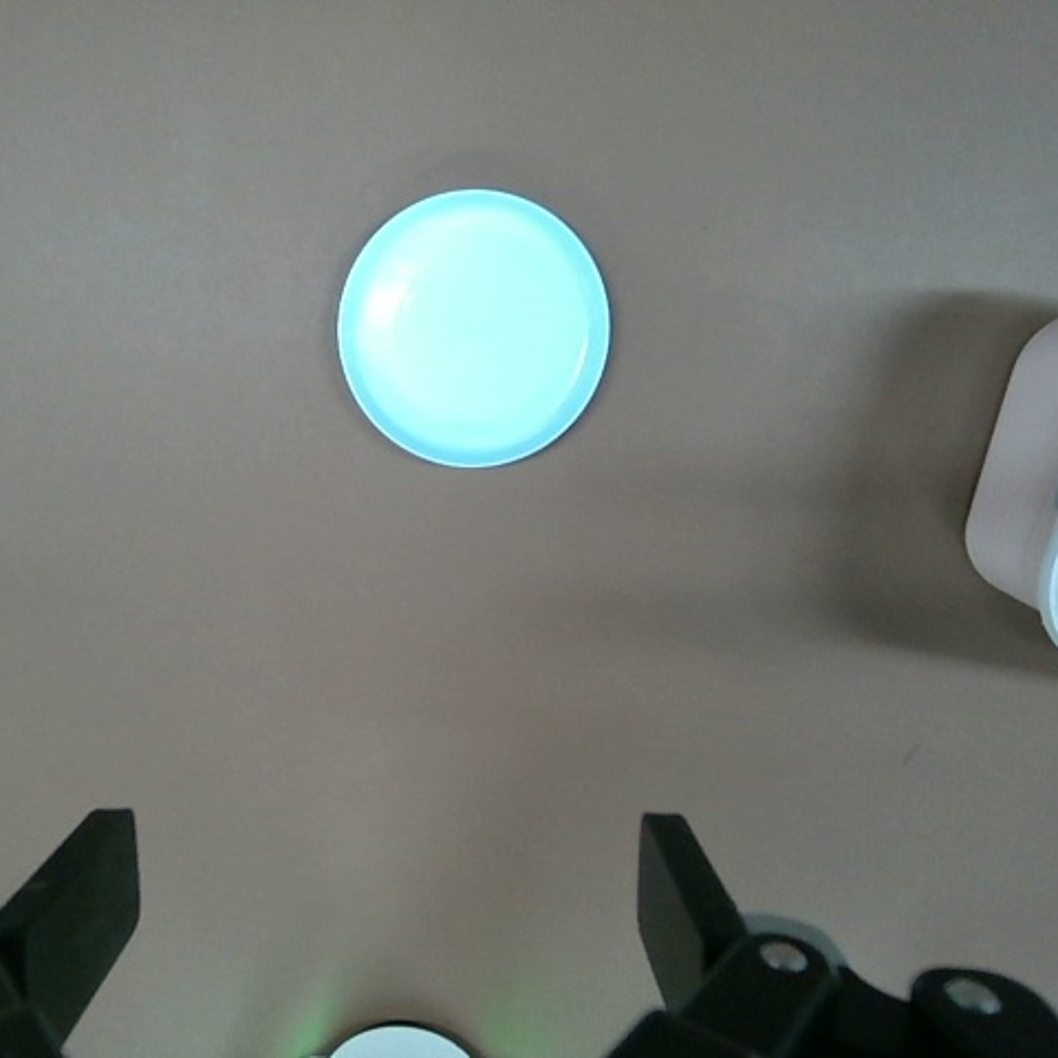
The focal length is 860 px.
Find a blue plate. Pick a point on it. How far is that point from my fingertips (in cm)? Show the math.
Where the fingertips would meet: pixel (387, 861), depth ≈ 16.4 cm
Blue plate: pixel (474, 309), depth ≈ 58.8 cm
Forward = object depth - fingertip depth = 58.8 - 16.4 = 42.4 cm
Right of the fingertips ≈ 3.4 cm
Down from the fingertips ≈ -22.0 cm
Total distance = √(forward² + right² + down²) = √(42.4² + 3.4² + (-22.0)²) = 47.9 cm
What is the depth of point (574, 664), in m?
0.646
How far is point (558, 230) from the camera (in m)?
0.568
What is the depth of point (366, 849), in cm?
68.6
